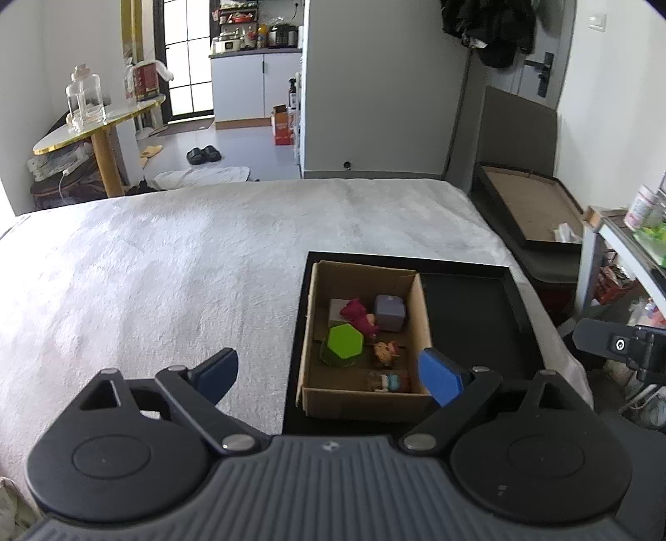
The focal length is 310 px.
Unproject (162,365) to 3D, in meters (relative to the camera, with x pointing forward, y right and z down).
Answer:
(0.408, -0.251, 0.133)

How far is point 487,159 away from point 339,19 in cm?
105.2

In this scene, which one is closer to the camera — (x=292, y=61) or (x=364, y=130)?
(x=364, y=130)

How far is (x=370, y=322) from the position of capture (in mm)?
440

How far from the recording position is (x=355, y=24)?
1.173 meters

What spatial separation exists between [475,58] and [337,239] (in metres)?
1.490

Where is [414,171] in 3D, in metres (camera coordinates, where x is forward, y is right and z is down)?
(1.838, 0.543, -0.677)

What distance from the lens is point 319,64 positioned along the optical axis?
132.8 cm

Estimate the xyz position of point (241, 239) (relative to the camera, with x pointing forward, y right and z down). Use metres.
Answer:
(0.649, -0.189, -0.084)

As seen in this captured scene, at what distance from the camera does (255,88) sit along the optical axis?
90.56 inches

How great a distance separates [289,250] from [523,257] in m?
0.573

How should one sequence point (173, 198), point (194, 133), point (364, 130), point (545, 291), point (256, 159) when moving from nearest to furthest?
point (545, 291)
point (173, 198)
point (364, 130)
point (256, 159)
point (194, 133)

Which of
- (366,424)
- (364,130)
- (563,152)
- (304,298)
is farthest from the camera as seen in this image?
(364,130)

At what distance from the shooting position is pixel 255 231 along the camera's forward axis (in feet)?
2.212

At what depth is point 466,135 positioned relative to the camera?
5.059 ft

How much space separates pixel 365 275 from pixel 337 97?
140.5cm

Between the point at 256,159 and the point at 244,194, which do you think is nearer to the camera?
the point at 244,194

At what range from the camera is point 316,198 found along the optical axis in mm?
784

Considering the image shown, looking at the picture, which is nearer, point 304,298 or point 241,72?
point 304,298

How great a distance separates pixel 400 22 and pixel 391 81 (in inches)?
14.15

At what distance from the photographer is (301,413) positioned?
1.190 ft

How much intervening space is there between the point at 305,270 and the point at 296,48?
2.615m

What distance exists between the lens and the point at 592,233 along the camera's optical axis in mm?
427
